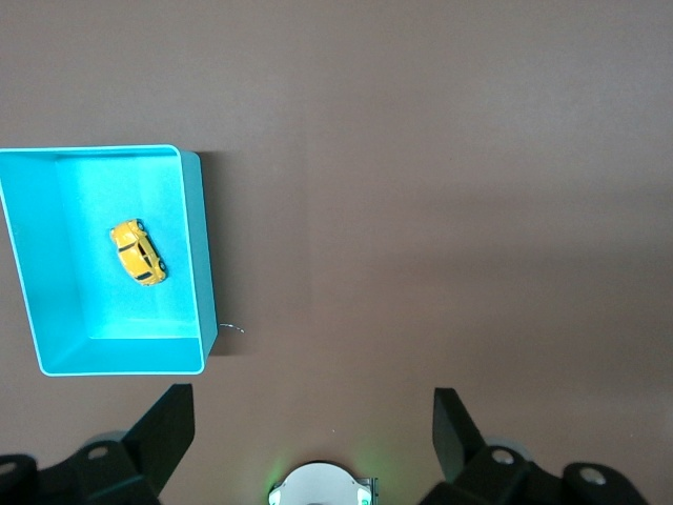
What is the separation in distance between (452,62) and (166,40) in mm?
405

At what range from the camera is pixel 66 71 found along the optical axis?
57.7 cm

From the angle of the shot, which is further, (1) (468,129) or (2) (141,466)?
(1) (468,129)

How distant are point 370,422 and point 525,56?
0.633 m

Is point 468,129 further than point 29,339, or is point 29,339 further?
point 29,339

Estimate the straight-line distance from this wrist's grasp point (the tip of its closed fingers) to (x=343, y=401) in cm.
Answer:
58.0

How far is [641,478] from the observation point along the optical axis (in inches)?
29.68

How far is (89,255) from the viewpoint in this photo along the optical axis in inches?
25.57

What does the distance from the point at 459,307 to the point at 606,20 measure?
460 millimetres

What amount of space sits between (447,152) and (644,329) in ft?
1.493

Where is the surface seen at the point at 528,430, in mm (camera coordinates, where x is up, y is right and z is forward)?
(-313, 340, 728)

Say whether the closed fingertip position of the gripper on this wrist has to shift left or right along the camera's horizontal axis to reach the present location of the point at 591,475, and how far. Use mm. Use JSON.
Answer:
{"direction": "right", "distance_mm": 70}

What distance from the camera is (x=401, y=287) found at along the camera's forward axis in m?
0.660

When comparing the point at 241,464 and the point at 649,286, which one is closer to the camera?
the point at 649,286

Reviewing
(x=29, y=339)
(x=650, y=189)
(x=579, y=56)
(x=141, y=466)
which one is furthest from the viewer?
(x=29, y=339)

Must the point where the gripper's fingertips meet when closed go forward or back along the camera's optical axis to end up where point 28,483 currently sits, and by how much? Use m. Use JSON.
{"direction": "back", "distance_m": 0.064}

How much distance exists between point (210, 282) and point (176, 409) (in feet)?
1.743

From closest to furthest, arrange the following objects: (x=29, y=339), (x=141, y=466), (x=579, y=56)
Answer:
(x=141, y=466)
(x=579, y=56)
(x=29, y=339)

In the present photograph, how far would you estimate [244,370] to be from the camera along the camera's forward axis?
2.288ft

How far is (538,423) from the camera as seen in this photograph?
725 mm

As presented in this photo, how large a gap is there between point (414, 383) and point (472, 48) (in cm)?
53.2

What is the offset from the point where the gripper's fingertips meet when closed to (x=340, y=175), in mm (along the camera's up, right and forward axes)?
(185, 11, 451)

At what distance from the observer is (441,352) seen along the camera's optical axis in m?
0.689

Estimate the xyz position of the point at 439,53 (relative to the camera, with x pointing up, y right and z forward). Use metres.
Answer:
(0.288, 0.140, 0.573)

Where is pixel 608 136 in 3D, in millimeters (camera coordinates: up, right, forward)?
(180, 400, 601)

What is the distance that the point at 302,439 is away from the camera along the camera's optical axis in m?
0.731

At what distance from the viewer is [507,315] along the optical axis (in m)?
0.672
